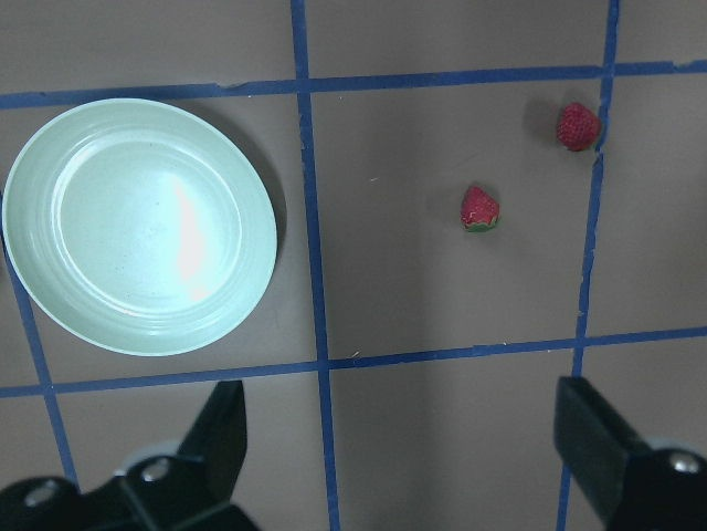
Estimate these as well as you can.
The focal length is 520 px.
Operator: What left-right and up-down translation of the end effector aligns it with the plate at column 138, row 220, leaving depth alone?
[a] 19.2 centimetres right / 2.1 centimetres down
[b] 19.2 centimetres left / 2.1 centimetres down
[c] 19.2 centimetres left / 2.1 centimetres up
[d] 19.2 centimetres right / 2.1 centimetres up
Robot: [c]
Operator: How far off is the small red strawberry at column 578, row 126 from the hand's fingertips?
[a] 31.2 centimetres
[b] 19.6 centimetres
Robot: [a]
Operator: Quick check: fingertips to the plate, along the approach axis, how far?
[a] 25.1 centimetres
[b] 49.8 centimetres
Robot: [a]
